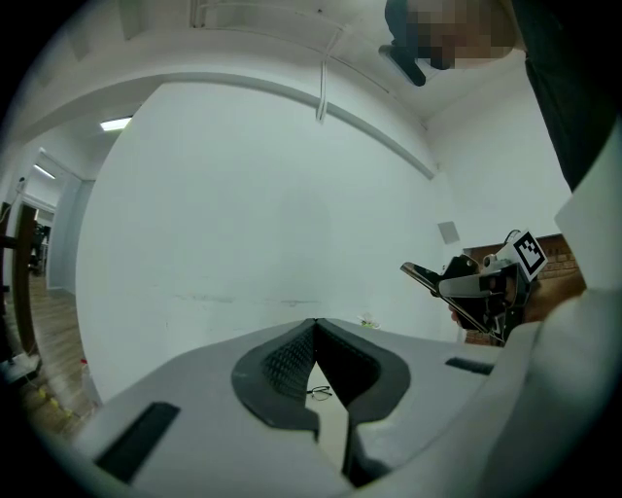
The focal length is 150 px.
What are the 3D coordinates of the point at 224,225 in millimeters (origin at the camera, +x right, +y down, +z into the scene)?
(-304, -78, 467)

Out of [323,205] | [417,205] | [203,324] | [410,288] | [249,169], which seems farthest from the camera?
[417,205]

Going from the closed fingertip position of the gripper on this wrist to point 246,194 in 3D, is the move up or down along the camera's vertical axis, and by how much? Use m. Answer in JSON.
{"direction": "up", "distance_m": 0.254}

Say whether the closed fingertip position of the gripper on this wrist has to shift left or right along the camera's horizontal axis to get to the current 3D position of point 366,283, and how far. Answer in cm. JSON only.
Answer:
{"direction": "right", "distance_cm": 25.5}

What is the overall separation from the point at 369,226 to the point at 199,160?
2.697 feet

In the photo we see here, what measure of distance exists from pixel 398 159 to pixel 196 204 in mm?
1336

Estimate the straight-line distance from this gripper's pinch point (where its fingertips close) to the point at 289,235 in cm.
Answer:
46.3

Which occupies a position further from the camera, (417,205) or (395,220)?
(417,205)

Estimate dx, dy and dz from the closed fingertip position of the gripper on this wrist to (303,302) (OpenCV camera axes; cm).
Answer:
(-4.0, 15.9, 43.0)

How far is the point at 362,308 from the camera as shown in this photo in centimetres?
64.4

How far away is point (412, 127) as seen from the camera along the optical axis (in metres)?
1.137

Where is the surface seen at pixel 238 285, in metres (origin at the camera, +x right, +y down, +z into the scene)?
(-0.249, 0.129, 0.461)

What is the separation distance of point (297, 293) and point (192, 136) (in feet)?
2.604

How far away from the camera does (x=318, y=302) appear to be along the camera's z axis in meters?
0.563

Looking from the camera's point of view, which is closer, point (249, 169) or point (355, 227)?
point (249, 169)

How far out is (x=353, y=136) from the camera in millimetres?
784

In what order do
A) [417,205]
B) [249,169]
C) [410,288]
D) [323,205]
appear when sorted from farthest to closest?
1. [417,205]
2. [410,288]
3. [323,205]
4. [249,169]

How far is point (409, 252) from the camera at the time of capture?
0.844 meters

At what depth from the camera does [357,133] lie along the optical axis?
0.805 m

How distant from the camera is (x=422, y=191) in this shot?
3.427 feet

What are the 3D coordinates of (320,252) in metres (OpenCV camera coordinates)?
(0.033, 0.020, 0.595)

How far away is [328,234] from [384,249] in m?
0.347

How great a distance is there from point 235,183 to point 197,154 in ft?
0.717

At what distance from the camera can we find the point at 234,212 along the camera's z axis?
1.587ft

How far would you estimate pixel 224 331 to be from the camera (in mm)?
418

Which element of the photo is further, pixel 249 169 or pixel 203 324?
pixel 249 169

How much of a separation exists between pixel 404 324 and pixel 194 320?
1.062 m
